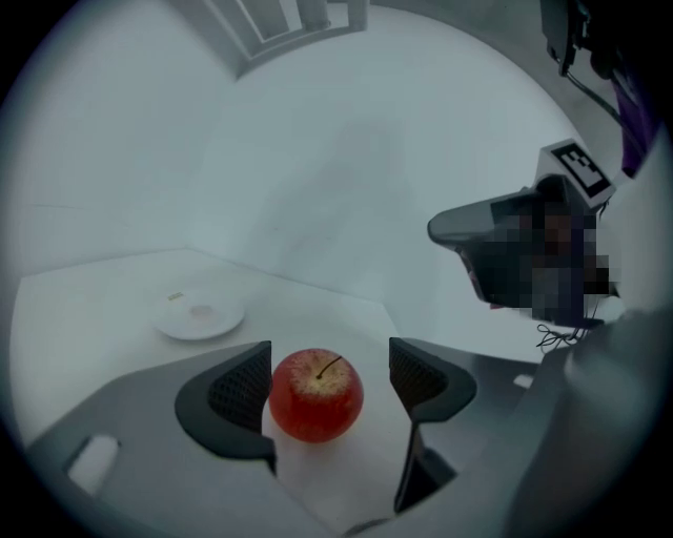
<question>How far is the surface at (267, 162) to the plate at (198, 316) (cm)?</question>
<answer>50.7</answer>
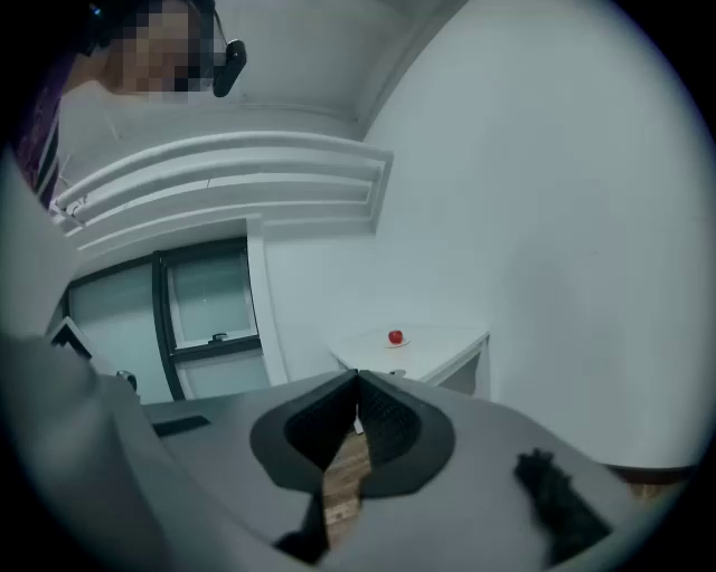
<question>How far is the apple at (396, 336) to the surface at (326, 331) (cm)?</question>
<answer>53.7</answer>
